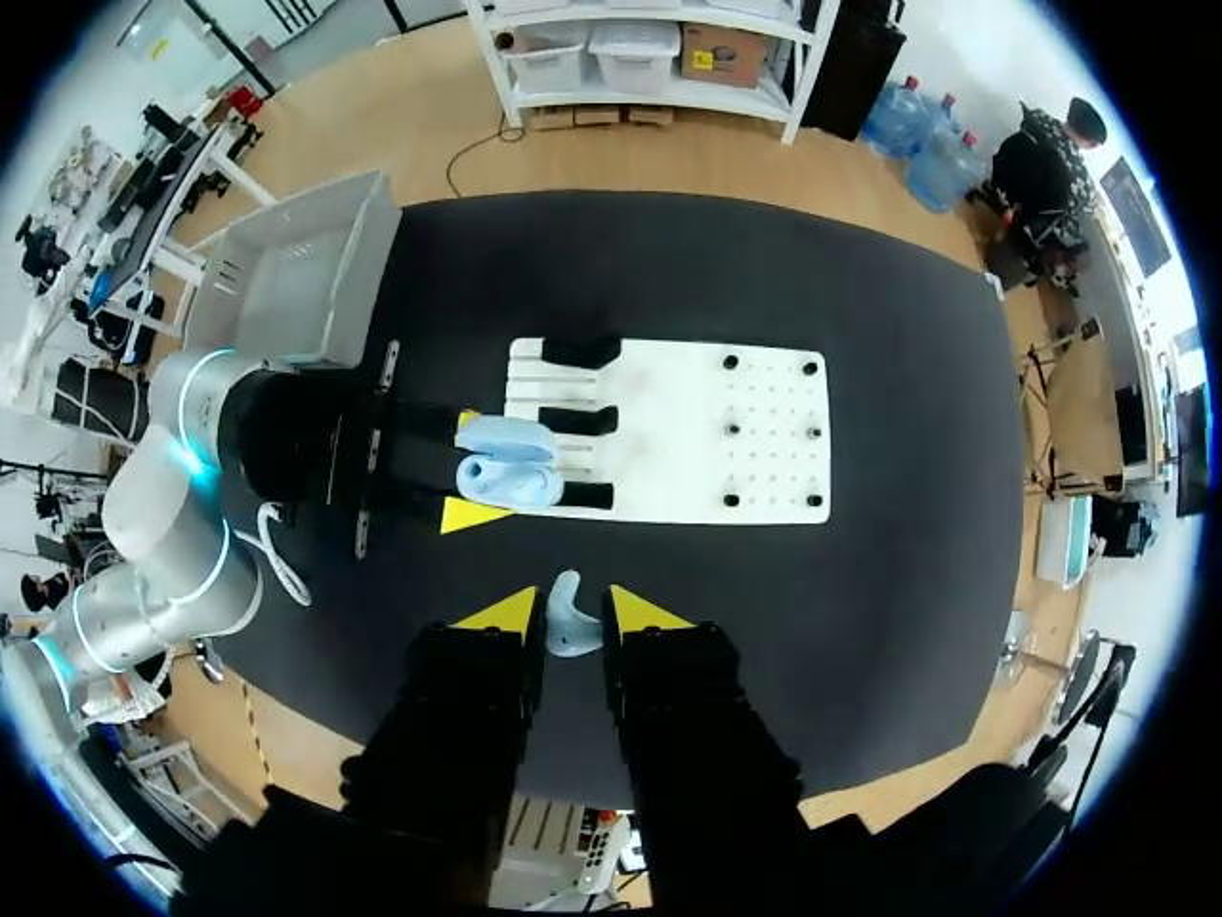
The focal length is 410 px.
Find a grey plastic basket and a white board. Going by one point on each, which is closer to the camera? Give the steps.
Grey plastic basket: at (287, 295), depth: about 42.2 cm
White board: at (707, 434), depth: about 33.5 cm
Comparison: 33.5 < 42.2
Answer: white board
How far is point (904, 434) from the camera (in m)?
0.320
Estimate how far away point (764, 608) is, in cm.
31.8
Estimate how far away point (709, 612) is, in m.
0.323
